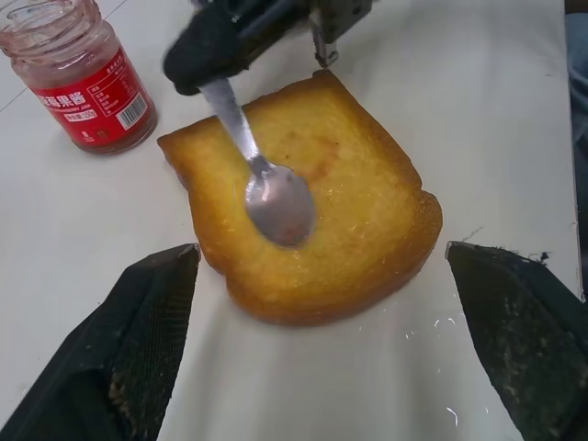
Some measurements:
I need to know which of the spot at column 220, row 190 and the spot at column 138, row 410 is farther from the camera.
the spot at column 220, row 190
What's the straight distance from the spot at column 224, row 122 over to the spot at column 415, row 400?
around 14.1 centimetres
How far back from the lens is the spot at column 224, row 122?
around 17.1 centimetres
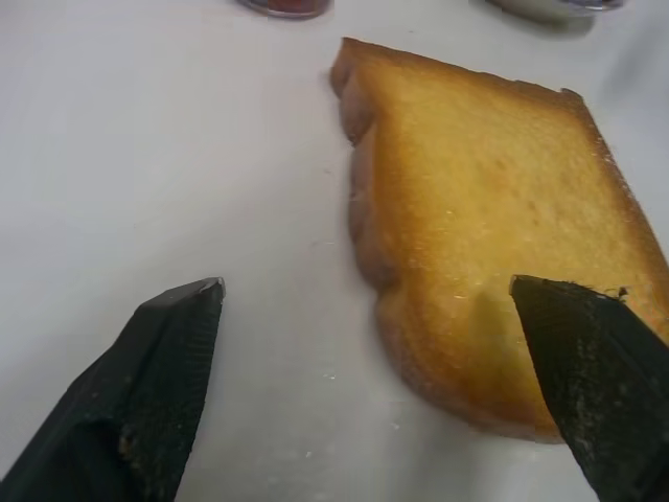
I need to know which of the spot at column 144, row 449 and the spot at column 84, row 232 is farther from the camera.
the spot at column 84, row 232
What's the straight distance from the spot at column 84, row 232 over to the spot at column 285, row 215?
around 5.4 centimetres
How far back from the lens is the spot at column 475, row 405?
around 9.8 centimetres
